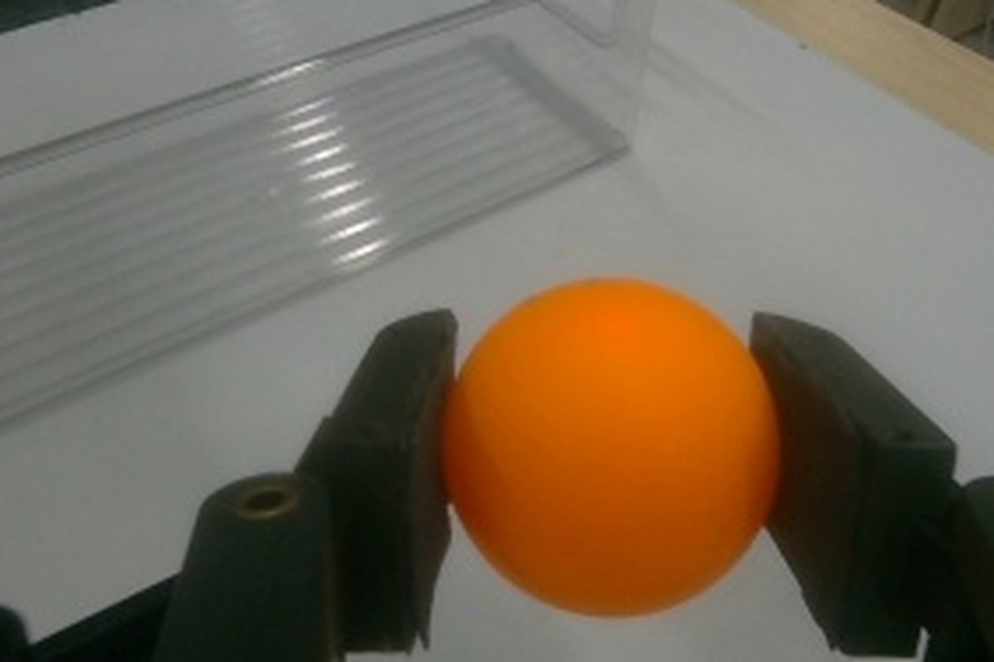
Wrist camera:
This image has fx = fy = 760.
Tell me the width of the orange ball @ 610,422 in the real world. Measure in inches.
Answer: 1.4 in
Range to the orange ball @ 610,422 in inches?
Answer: 2.7 in
